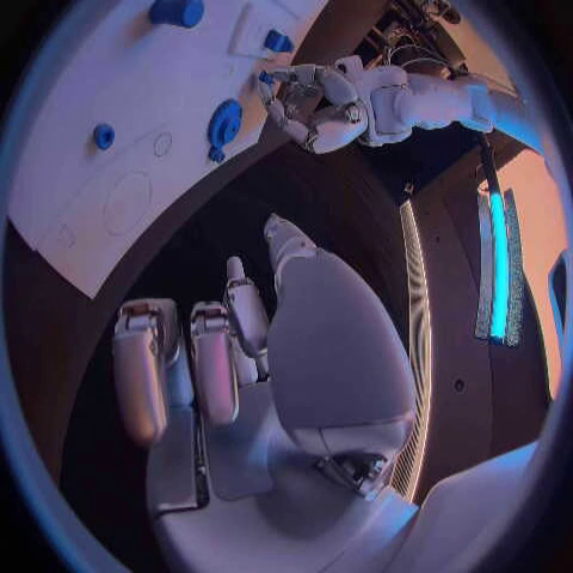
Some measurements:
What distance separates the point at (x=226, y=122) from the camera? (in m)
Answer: 0.167 meters
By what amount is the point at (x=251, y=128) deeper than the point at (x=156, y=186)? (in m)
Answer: 0.114 meters
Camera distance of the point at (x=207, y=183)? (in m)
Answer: 0.270 meters
